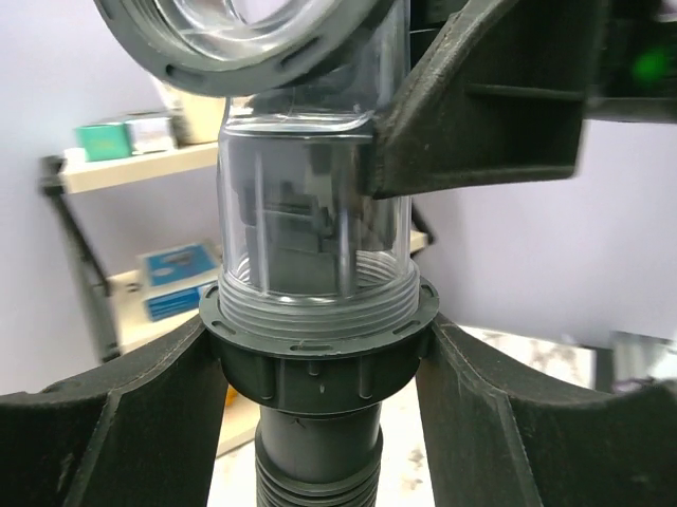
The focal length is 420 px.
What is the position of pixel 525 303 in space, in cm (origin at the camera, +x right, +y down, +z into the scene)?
(36.2, 8.9, 81.1)

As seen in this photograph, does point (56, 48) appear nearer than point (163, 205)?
Yes

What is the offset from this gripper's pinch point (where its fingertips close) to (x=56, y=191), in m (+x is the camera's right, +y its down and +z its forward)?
(-0.285, -0.087, 0.270)

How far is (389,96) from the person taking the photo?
9.8 cm

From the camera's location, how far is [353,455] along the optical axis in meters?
0.127

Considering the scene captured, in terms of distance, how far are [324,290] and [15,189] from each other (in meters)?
0.651

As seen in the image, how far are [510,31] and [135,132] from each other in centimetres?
48.6

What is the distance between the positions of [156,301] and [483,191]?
576mm

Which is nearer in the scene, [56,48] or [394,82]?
[394,82]

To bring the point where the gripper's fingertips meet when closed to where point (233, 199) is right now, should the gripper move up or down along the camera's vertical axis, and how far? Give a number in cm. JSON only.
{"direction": "up", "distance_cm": 3.3}

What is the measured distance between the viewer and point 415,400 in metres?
0.664

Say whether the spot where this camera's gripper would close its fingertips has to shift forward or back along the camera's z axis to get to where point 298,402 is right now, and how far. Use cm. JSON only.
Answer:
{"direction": "back", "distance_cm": 4.7}

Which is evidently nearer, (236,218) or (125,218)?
(236,218)

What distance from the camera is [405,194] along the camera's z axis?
0.332 feet

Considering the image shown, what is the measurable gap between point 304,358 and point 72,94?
0.690 meters

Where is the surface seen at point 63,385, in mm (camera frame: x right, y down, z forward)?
(-52, 24, 77)

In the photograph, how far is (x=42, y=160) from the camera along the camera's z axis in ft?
1.910

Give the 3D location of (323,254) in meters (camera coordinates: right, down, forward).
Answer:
(-0.004, -0.001, 0.096)

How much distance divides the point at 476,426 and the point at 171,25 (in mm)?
103

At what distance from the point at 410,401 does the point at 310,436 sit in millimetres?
587

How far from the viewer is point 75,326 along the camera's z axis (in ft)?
2.142

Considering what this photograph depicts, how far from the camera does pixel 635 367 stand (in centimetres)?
67.1

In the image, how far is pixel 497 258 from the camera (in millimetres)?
798

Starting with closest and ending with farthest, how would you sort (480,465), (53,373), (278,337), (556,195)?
(480,465)
(278,337)
(53,373)
(556,195)

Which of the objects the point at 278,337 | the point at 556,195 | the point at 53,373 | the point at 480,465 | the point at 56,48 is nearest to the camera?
the point at 480,465

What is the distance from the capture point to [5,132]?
1.788ft

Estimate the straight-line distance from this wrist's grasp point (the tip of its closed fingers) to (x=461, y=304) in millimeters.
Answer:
783
